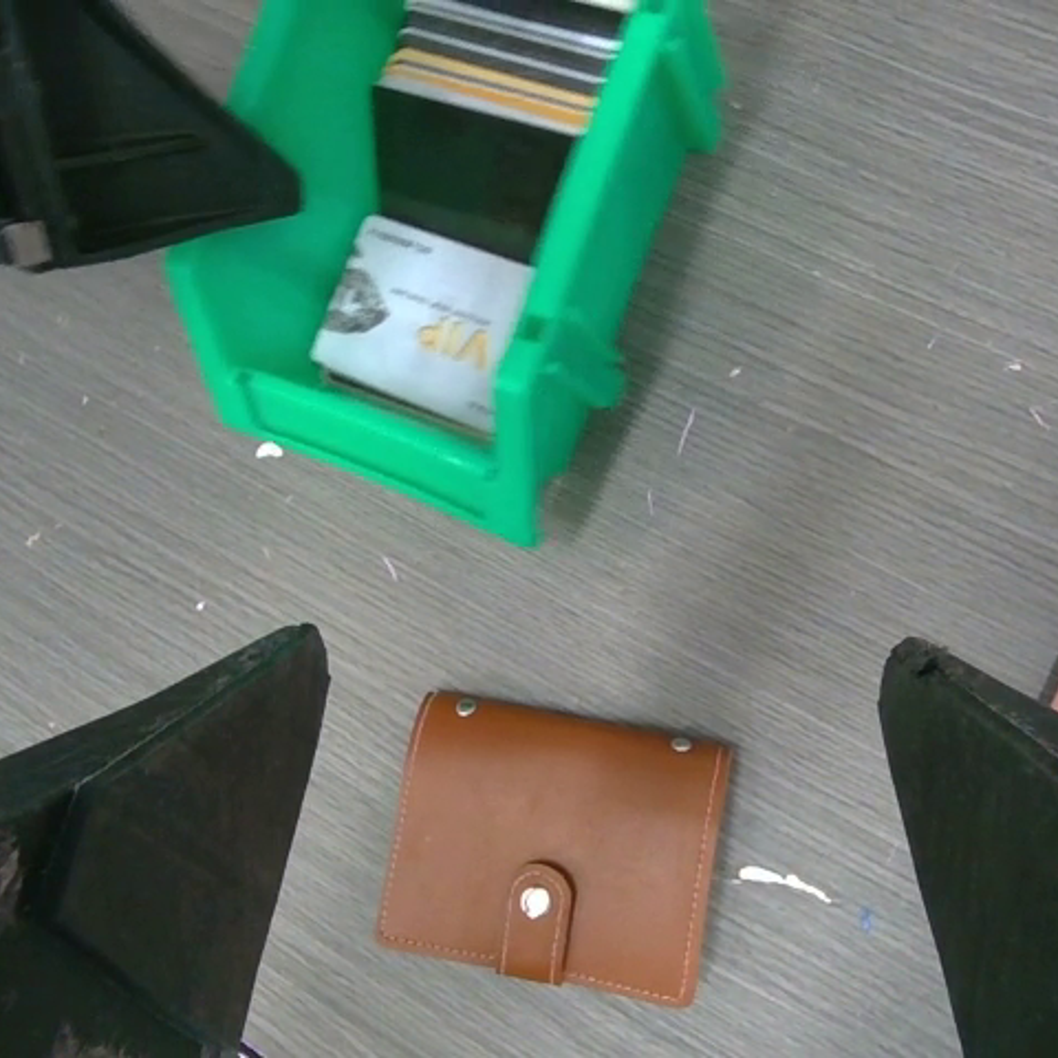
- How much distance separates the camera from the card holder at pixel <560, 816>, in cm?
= 30
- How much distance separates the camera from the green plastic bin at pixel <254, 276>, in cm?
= 29
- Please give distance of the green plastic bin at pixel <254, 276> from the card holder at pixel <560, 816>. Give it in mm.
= 194
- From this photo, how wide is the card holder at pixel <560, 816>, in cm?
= 10
